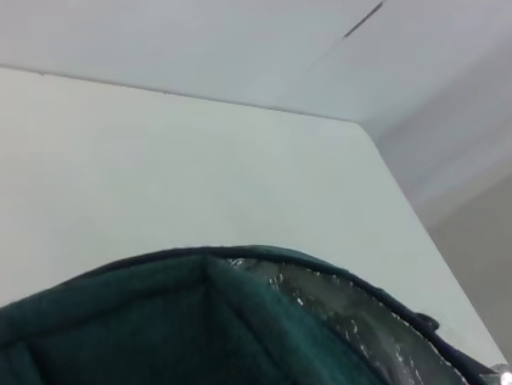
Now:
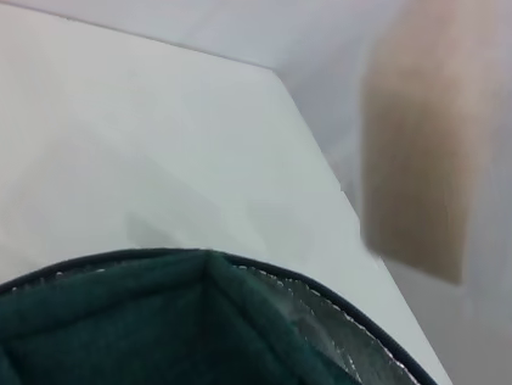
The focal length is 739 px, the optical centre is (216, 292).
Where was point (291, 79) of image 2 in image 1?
[376, 130]
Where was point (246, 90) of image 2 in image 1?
[332, 145]
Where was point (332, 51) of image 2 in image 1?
[417, 102]
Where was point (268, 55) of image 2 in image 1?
[353, 110]
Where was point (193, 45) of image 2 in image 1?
[281, 106]
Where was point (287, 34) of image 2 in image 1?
[372, 90]
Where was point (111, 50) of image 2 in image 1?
[204, 118]
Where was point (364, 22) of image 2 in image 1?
[449, 73]
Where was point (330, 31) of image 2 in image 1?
[415, 83]
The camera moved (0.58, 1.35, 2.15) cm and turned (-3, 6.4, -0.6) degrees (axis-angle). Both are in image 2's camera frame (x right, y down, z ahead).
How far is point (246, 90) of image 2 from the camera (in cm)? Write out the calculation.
Same point in image 1: (332, 145)
Lens distortion: small
With the camera's turn undone = (332, 145) rotated by (3, -6.4, 0.6) degrees = (251, 107)
Parallax in y = 107 − 90 = 17 px
Pixels from centre = 107 − 292 = -185 px
Depth = (focal length × move down − pixels from centre × move ahead) / parallax = (739 × 1.35 − (-185) × 2.15) / 17 = (997.65 − (-397.75)) / 17 = 1395.4 / 17 = 82.1 cm
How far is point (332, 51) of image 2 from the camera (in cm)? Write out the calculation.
Same point in image 1: (417, 102)
Lens distortion: small
With the camera's turn undone = (417, 102) rotated by (3, -6.4, 0.6) degrees = (335, 67)
Parallax in y = 67 − 51 = 16 px
Pixels from centre = 67 − 292 = -225 px
Depth = (focal length × move down − pixels from centre × move ahead) / parallax = (739 × 1.35 − (-225) × 2.15) / 16 = (997.65 − (-483.75)) / 16 = 1481.4 / 16 = 92.6 cm
